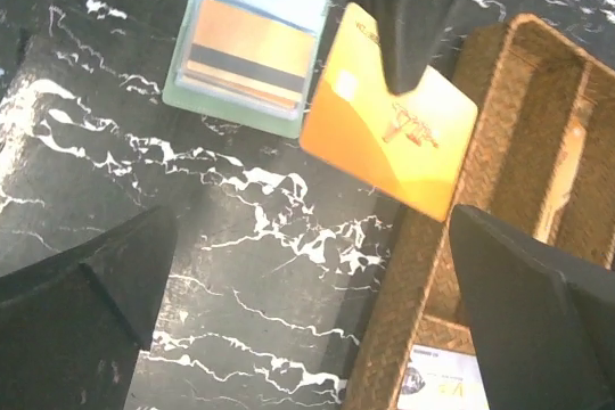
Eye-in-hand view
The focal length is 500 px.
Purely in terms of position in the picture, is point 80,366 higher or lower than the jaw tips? lower
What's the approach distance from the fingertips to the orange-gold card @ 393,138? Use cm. roughly 3.7 centimeters
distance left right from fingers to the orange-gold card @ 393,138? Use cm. 3.6 centimeters right
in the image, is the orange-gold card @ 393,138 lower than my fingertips no
